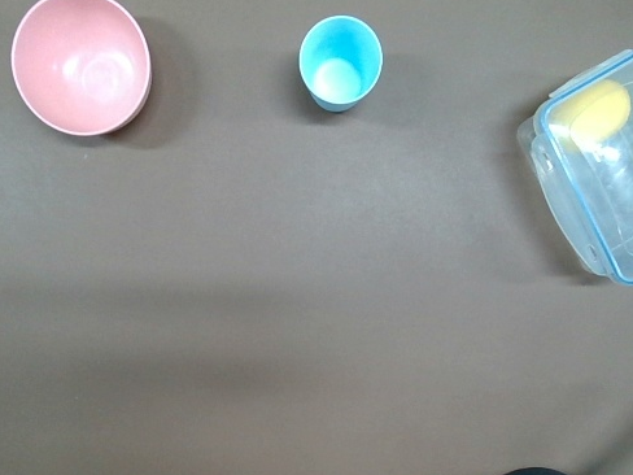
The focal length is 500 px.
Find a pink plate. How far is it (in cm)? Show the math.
Pixel: (79, 48)
Opposite edges: (12, 63), (149, 63)
Span in the image = 149 - 12 = 137 px
Actual span: about 13.2 cm
Depth = focal length * actual span / span in the image = 500 * 13.2 / 137 = 48.2 cm
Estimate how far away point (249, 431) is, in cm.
59.1
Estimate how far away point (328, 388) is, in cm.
58.2
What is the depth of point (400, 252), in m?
0.557
